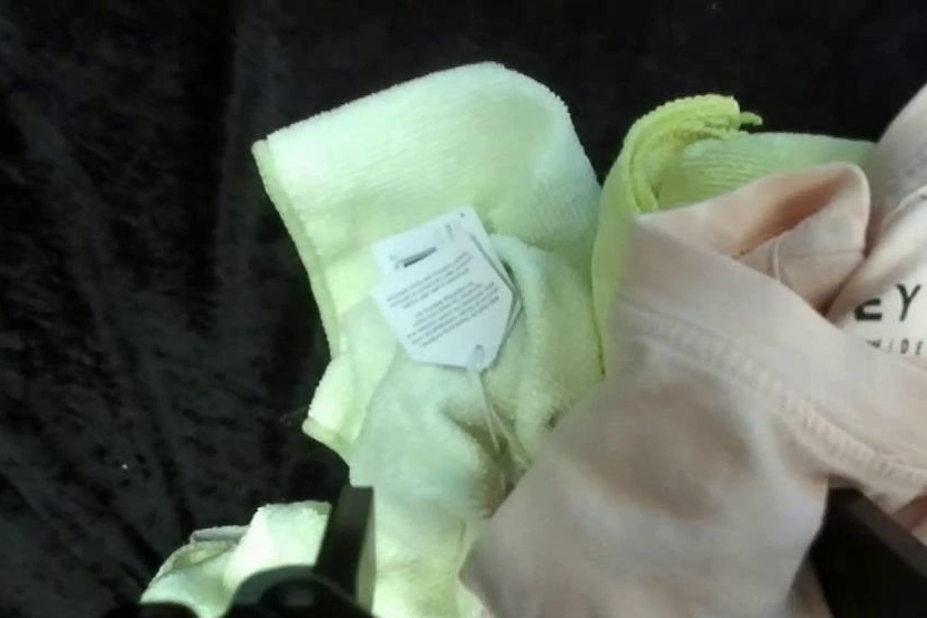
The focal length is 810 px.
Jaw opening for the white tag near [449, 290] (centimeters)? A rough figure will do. Roughly 4 centimeters.
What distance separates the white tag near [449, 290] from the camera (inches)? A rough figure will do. Depth: 9 inches.
